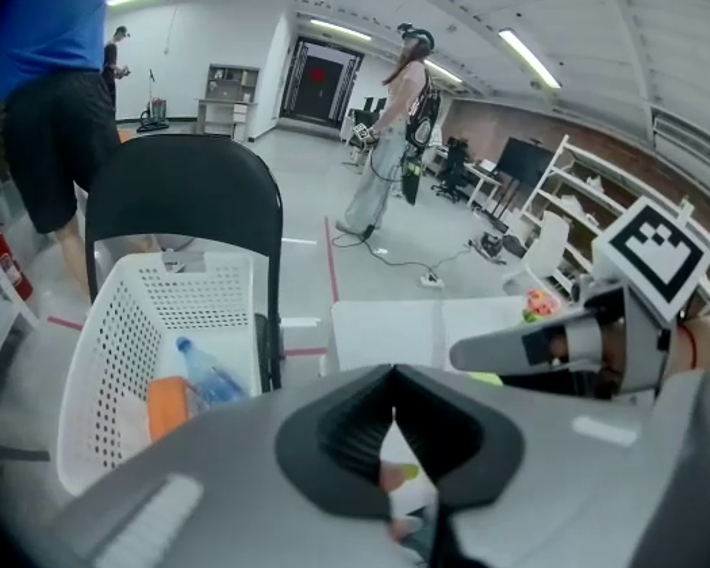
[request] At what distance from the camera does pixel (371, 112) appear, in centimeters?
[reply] 248.8 centimeters, roughly.
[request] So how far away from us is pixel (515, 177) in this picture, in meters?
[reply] The camera is 2.653 meters from pixel (515, 177).
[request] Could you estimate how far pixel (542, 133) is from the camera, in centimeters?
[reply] 221.7 centimeters or so.
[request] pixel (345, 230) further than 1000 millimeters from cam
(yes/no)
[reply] Yes
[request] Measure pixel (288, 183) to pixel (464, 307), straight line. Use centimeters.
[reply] Straight line: 218.0 centimeters.
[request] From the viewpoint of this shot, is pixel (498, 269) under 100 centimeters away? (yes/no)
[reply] No
